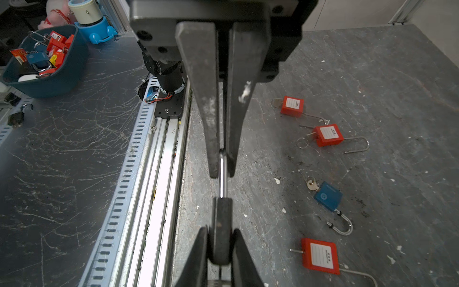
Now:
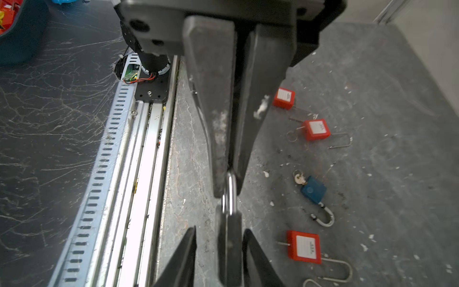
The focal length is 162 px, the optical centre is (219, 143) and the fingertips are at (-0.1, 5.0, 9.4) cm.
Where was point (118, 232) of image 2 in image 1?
[138, 235]
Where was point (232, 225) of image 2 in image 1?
[221, 207]
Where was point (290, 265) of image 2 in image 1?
[306, 274]
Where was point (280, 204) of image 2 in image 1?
[293, 211]
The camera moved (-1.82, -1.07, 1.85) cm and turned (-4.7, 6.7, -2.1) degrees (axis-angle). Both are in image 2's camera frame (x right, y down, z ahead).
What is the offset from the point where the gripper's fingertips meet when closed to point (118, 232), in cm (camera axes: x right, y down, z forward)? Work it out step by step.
In image 1: (138, 235)
Lens distortion: small
Without the rotation = (138, 235) rotated by (4.7, -6.7, 2.1) degrees = (114, 220)
Disparity in y = 220 - 232 = -12 px
Pixels from centre = 220 - 143 = 77 px
Depth = (focal length * move down - pixels from centre * move ahead) / disparity = (162 * (-1.07) - 77 * 1.85) / (-12) = (-173.34 - 142.45) / (-12) = -315.79 / (-12) = 26.3 cm
Right of the camera: about -16.5 cm
Down from the camera: about 13.6 cm
From the fingertips = (right, down, depth) - fingertips = (-16.5, 13.6, 26.3) - (-0.1, 5.0, 9.4) = (-16.4, 8.6, 16.9) cm
Would closing now pinch that exact spot? no
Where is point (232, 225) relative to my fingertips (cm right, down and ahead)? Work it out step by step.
In image 1: (221, 207)
Lens distortion: small
Without the rotation = (221, 207) rotated by (4.7, -6.7, 2.1) degrees = (200, 192)
Disparity in y = 192 - 225 = -33 px
Pixels from centre = 192 - 143 = 49 px
Depth = (focal length * move down - pixels from centre * move ahead) / disparity = (162 * (-1.07) - 49 * 1.85) / (-33) = (-173.34 - 90.65) / (-33) = -263.99 / (-33) = 8.0 cm
Right of the camera: about 0.6 cm
Down from the camera: about 3.8 cm
From the fingertips = (right, down, depth) - fingertips = (0.6, 3.8, 8.0) - (-0.1, 5.0, 9.4) = (0.7, -1.2, -1.4) cm
Would closing now pinch that exact spot? maybe
